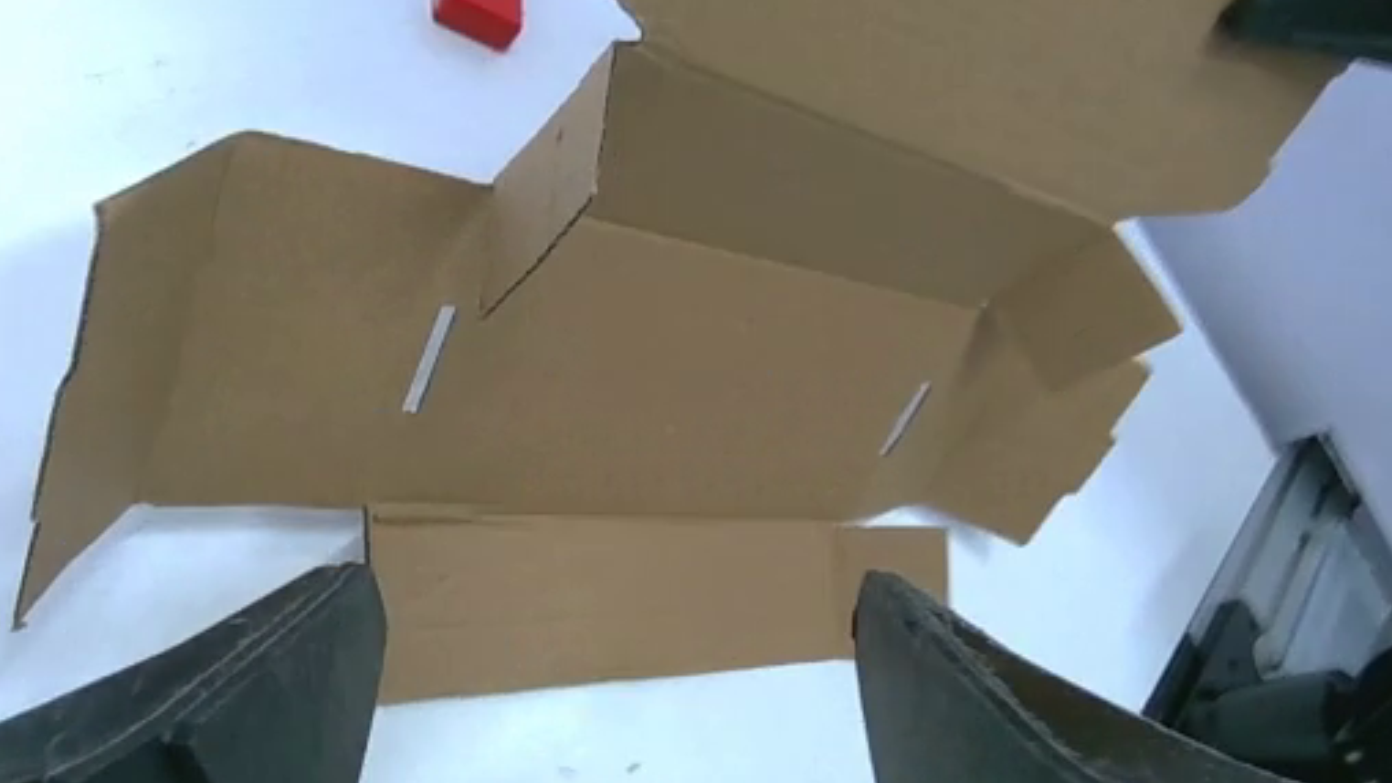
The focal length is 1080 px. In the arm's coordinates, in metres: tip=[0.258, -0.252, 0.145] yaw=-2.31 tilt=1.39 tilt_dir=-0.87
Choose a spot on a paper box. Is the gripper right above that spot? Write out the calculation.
Paper box: pixel (804, 280)
Where the gripper would land: (277, 746)
Error right in the image: about 0.093 m
Error up in the image: about 0.122 m
Image right, in the arm's axes = (cos(yaw), sin(yaw)) = (cos(-2.31), sin(-2.31)) = (-0.674, -0.739)
Image up, in the arm's axes = (-sin(yaw), cos(yaw)) = (0.739, -0.674)
Move = error right * image right + error up * image up = 0.093 * (-0.674, -0.739) + 0.122 * (0.739, -0.674) = (0.027, -0.151) m
New position = tip + move = (0.258, -0.252) + (0.027, -0.151) = (0.285, -0.403) m
Length of the move = sqrt(0.027^2 + (-0.151)^2) = 0.153 m
Lined up (within 0.02 m)? 0.153 >= 0.02, so no
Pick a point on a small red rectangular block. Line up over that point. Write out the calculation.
Small red rectangular block: pixel (480, 4)
Where the gripper would land: (277, 746)
Error right in the image: about 0.021 m
Error up in the image: about 0.247 m
Image right, in the arm's axes = (cos(yaw), sin(yaw)) = (cos(-2.31), sin(-2.31)) = (-0.674, -0.739)
Image up, in the arm's axes = (-sin(yaw), cos(yaw)) = (0.739, -0.674)
Move = error right * image right + error up * image up = 0.021 * (-0.674, -0.739) + 0.247 * (0.739, -0.674) = (0.168, -0.182) m
New position = tip + move = (0.258, -0.252) + (0.168, -0.182) = (0.426, -0.434) m
Length of the move = sqrt(0.168^2 + (-0.182)^2) = 0.248 m
Lined up before moving (within 0.02 m)? 0.248 >= 0.02, so no
